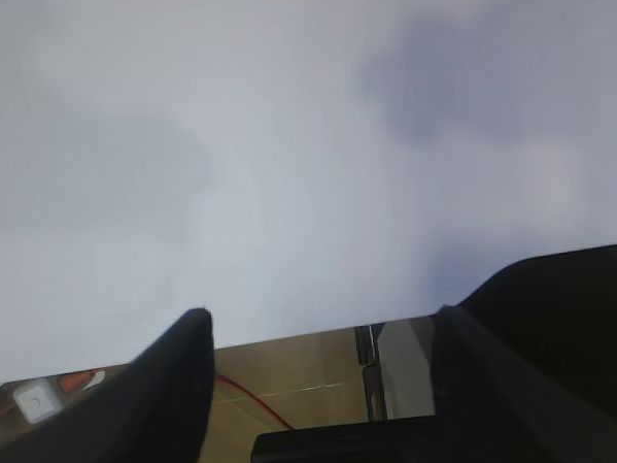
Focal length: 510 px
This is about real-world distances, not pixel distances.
the spot at pixel (69, 167) to the spot at pixel (138, 151) dist - 4.2 centimetres
distance between the spot at pixel (49, 163) and the spot at pixel (526, 173) - 27.6 centimetres
depth reading for the spot at pixel (487, 89) - 28.2 centimetres
measured depth of the spot at pixel (138, 151) - 29.5 centimetres
Euclidean distance the spot at pixel (77, 359) to the spot at pixel (148, 48) - 19.0 centimetres
